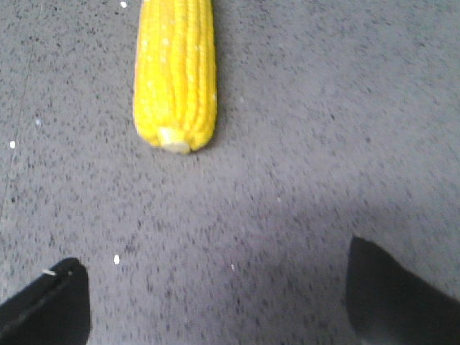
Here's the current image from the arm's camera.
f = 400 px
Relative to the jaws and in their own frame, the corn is 1.0 inches left, 1.4 inches up and 5.5 inches forward.
